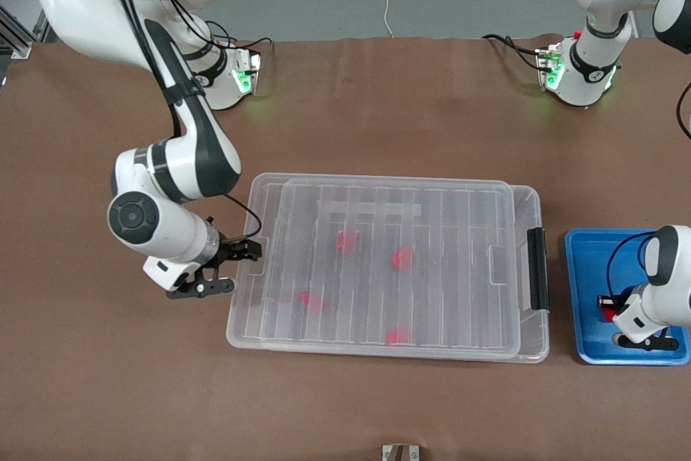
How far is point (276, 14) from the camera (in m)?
2.563
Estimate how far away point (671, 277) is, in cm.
74.2
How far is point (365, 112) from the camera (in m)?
1.283
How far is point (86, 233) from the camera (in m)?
1.172
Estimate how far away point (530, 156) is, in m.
1.229
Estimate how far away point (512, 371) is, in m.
1.026
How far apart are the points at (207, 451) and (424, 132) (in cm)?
96.5
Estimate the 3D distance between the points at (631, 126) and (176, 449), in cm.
143.3
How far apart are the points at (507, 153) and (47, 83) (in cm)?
139.1
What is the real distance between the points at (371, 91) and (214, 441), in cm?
100.6
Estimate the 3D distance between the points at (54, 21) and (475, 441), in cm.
103.7
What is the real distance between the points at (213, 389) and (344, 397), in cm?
30.5
